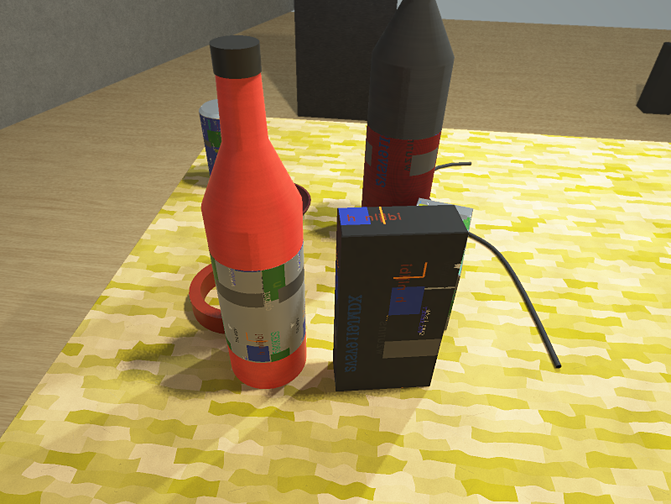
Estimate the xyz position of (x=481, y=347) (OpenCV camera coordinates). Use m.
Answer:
(0.153, 0.100, 0.486)

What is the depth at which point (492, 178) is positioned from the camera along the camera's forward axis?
0.758 m

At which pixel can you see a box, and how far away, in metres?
(393, 292), 0.362 metres

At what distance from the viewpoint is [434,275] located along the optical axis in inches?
13.92

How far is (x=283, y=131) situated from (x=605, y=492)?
0.729 m

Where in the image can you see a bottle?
[254,228]

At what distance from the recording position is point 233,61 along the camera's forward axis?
27.3 cm

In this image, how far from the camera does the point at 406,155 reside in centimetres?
52.4

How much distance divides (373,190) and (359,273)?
0.796ft

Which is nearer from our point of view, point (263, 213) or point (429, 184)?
point (263, 213)

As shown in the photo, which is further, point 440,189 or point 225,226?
point 440,189

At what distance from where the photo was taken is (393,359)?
415mm

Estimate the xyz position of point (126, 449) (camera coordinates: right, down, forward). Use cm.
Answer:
(-17.7, 16.7, 39.3)

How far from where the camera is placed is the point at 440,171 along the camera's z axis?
0.772 meters

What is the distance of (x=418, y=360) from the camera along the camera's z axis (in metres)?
0.420

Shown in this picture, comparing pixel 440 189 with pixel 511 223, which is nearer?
pixel 511 223

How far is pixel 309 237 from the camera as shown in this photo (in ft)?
2.054

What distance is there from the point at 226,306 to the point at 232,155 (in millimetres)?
133

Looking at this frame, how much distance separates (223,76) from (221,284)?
0.527 ft
